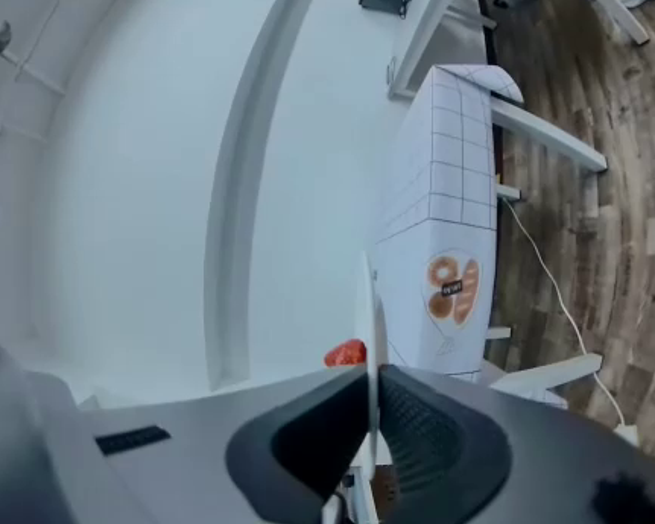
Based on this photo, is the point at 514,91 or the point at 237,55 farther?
the point at 237,55

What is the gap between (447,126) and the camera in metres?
0.342

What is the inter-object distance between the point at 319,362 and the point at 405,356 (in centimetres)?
71.1

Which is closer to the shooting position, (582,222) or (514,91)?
(514,91)

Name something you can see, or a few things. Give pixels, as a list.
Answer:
- strawberry (344, 353)
- plate (370, 316)

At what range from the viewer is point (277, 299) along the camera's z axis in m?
1.011

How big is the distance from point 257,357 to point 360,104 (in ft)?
4.156

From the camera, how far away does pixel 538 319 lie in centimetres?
69.3

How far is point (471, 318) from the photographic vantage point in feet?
1.139

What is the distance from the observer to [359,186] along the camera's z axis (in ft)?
3.158

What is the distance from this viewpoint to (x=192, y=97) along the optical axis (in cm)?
81.1

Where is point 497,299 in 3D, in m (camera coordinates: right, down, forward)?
(0.841, 0.205, 0.944)

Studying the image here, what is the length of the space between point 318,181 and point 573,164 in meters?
1.076

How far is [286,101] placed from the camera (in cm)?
92.3

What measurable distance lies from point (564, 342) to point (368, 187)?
1039mm

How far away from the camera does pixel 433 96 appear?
13.73 inches

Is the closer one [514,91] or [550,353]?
[514,91]

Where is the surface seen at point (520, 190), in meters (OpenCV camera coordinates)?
(0.908, -0.342, 0.819)
